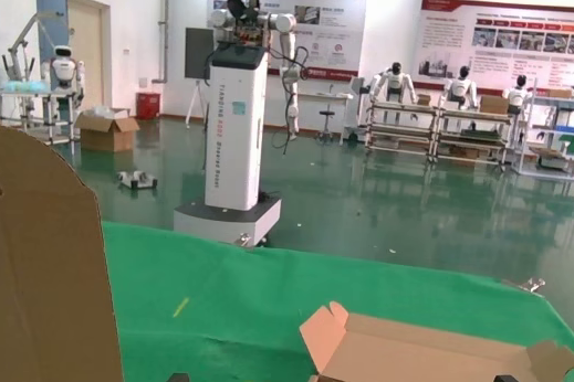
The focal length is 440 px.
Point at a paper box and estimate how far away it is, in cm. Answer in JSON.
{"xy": [103, 134], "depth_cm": 471.7}
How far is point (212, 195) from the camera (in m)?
2.527
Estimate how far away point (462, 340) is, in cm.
57.3
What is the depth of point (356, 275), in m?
0.759
